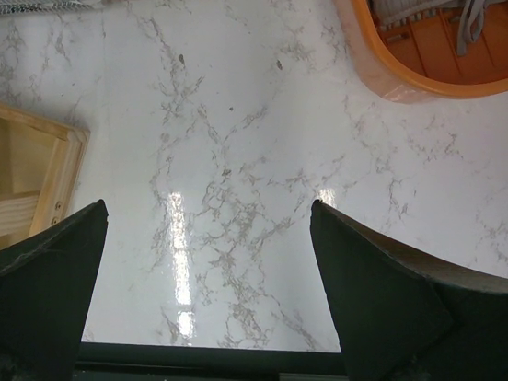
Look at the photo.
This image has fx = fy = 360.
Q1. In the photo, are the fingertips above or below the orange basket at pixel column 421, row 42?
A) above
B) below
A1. B)

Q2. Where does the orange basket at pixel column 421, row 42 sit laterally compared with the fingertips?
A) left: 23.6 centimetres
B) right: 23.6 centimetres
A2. B)

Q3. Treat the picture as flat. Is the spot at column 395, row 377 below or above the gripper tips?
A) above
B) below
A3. B)

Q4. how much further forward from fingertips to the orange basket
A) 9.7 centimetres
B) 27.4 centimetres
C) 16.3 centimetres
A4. B)

